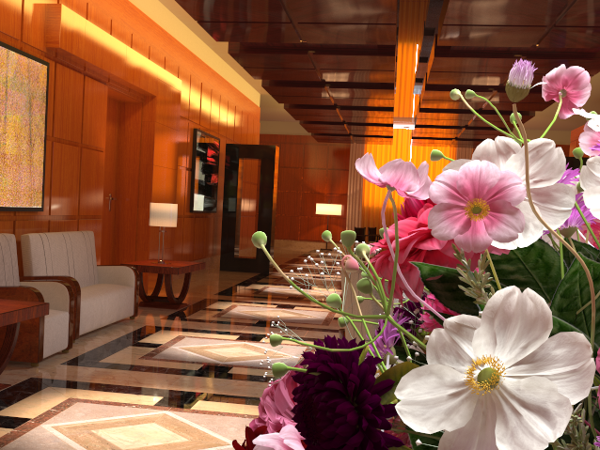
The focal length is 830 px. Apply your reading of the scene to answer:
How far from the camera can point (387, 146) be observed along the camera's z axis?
89.6 ft

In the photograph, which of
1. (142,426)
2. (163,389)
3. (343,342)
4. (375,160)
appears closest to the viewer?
(343,342)

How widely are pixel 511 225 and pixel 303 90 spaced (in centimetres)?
1384

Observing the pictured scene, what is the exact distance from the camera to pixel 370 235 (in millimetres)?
23013

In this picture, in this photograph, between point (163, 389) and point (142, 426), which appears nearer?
point (142, 426)

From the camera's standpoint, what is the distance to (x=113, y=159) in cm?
1132

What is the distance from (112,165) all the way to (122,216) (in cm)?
72

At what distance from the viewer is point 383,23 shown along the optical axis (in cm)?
897

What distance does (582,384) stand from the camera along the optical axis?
34cm

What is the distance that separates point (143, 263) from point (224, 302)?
1446 mm

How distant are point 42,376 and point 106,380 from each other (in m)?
0.46

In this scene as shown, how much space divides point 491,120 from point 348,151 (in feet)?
34.7

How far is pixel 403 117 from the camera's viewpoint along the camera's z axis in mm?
25237

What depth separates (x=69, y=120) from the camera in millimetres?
8736

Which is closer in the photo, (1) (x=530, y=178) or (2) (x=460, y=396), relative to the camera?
(2) (x=460, y=396)

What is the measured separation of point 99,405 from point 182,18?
910cm

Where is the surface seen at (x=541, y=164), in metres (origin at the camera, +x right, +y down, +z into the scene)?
(0.15, -0.04, 0.54)

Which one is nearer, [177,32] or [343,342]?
[343,342]

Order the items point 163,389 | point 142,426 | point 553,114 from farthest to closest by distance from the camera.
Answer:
1. point 553,114
2. point 163,389
3. point 142,426

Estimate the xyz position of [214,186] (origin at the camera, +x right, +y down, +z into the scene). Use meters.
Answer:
(-1.64, -0.74, 15.99)

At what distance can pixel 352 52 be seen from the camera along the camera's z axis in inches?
424

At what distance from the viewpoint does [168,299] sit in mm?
9922

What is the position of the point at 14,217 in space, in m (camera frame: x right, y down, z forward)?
(-2.65, -0.07, 7.60)
